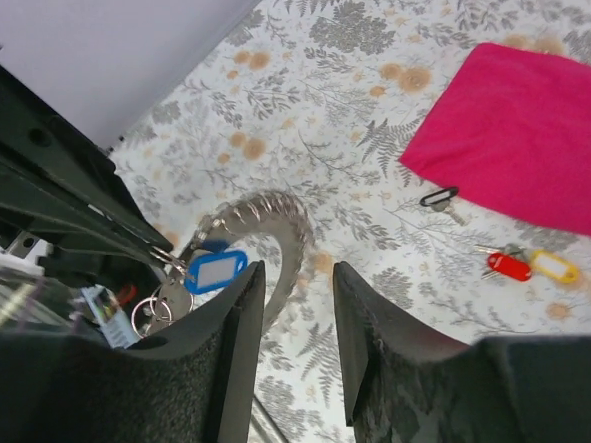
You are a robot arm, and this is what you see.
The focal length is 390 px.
**How far off is the surface at (467, 227) from whoever took this picture? Use inches. Return JSON.**
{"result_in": 18.6}

**Give me the direct distance from the surface at (97, 374) to the surface at (423, 282). Use inches. Return JSON.**
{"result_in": 18.4}

**Tell me: the surface at (97, 374) or the surface at (63, 36), which is nearer the camera? Return JSON.**
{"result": "surface at (97, 374)"}

**Does the surface at (494, 78) or the surface at (248, 1) sit farther from the camera? Return JSON.**
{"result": "surface at (248, 1)"}

**How far does the camera sit from the surface at (423, 282)? Use inches. Return JSON.**
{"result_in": 18.4}

**How much distance lies between the surface at (8, 263) and the surface at (467, 227), point to point? Use inches. Return JSON.**
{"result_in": 21.8}

**Determine the distance from the surface at (63, 36) to the surface at (248, 1). Use inches. Return JSON.**
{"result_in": 13.4}

